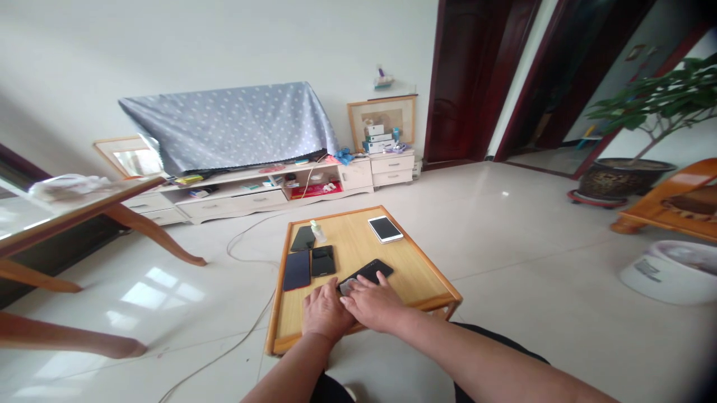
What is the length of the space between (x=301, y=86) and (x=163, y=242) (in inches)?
66.73

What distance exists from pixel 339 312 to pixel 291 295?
0.172 meters

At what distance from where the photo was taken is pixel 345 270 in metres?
0.515

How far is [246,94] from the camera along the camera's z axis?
133.2cm

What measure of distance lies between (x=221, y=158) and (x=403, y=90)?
192.0 cm

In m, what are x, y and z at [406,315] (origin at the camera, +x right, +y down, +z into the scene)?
(0.079, 0.250, 0.309)

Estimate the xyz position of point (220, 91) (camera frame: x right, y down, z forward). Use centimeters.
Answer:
(-101.8, -111.4, 130.5)

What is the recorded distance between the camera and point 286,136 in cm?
158.4

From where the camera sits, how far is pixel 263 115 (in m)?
1.442

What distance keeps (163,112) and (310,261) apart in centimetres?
195.6

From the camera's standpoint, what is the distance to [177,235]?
79.53 inches

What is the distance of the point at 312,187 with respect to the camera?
6.930ft

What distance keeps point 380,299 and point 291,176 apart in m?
2.031

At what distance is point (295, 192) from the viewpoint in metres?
2.082

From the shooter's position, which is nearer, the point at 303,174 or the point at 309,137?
the point at 309,137

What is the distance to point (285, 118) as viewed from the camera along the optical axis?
1492mm

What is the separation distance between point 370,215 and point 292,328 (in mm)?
512

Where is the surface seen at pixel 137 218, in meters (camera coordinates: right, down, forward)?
(-1.278, 0.093, 1.031)

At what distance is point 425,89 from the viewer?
1760 millimetres
